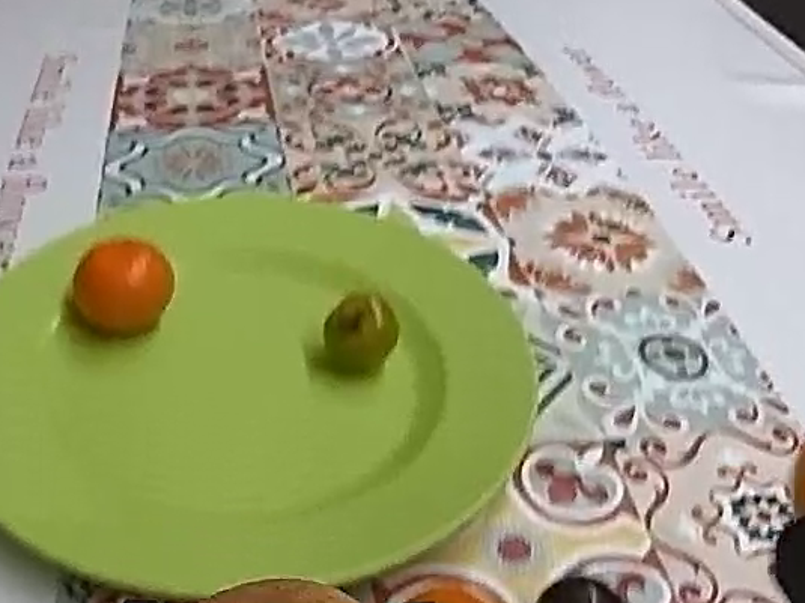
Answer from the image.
Question: To bring the small green fruit at (x=361, y=330) horizontally closer to the small orange fruit at (x=122, y=286), is moving it leftward in the image the wrong way?
Answer: No.

Question: When swapping the small orange fruit at (x=122, y=286) and the small green fruit at (x=361, y=330), which object travels toward the left of the frame: the small orange fruit at (x=122, y=286) or the small green fruit at (x=361, y=330)?
Answer: The small green fruit.

Question: Someone sees this photo reflected in a mirror. Which half, right or left, should they look at to find the part of the green plate at (x=137, y=456)?
Answer: Right.

Question: From the point of view of a person staring straight into this camera, is the green plate at (x=137, y=456) toward their right or left?
Answer: Right.

